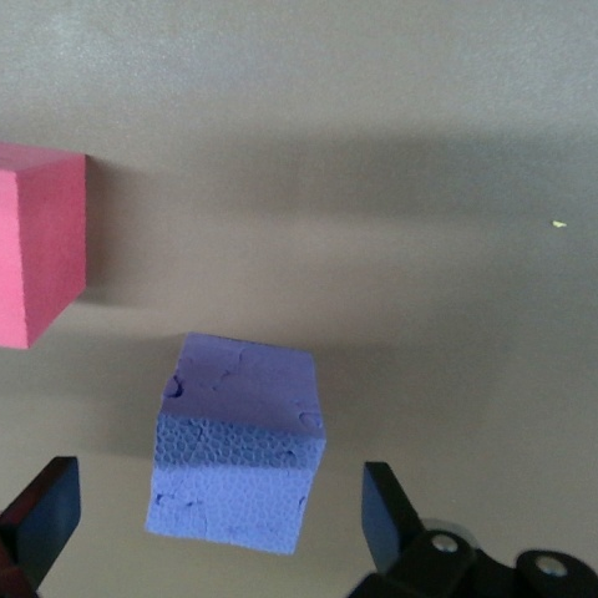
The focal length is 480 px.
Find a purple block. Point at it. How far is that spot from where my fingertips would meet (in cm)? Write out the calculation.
Where the fingertips would meet: pixel (221, 486), depth ≈ 16.4 cm
Purple block: pixel (241, 432), depth ≈ 17.0 cm
Forward = object depth - fingertip depth = 17.0 - 16.4 = 0.6 cm
Right of the fingertips ≈ 0.6 cm
Down from the fingertips ≈ -1.7 cm
Distance = sqrt(forward^2 + right^2 + down^2) = sqrt(0.6^2 + 0.6^2 + (-1.7)^2) = 1.9 cm
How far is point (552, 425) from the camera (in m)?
0.24
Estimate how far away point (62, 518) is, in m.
0.14
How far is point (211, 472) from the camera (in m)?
0.18
